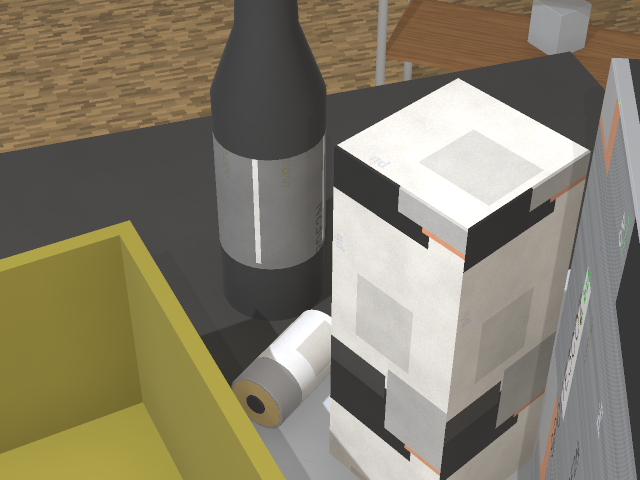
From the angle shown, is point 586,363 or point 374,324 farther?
point 374,324

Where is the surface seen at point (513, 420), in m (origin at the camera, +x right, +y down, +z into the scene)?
(0.091, 0.085, 0.561)

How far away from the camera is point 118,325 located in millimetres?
587

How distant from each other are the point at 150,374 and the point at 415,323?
158 millimetres

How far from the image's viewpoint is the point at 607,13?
8.770 feet

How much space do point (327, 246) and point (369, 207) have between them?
0.251 metres

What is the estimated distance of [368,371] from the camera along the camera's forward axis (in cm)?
53.8

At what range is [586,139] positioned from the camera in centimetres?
81.4

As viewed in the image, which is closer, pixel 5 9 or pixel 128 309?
pixel 128 309

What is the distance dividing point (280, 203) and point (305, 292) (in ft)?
0.235

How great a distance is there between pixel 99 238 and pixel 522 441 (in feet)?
0.745

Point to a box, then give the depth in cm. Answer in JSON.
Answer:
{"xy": [447, 286], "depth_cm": 46.3}

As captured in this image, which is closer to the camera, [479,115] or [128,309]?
[479,115]

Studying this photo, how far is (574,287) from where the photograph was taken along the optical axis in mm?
441

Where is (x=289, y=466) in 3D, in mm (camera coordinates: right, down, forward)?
(-15, 114, 599)

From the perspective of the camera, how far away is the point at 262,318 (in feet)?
2.227

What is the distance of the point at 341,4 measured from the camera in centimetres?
269.7

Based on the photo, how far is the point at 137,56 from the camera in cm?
252.8
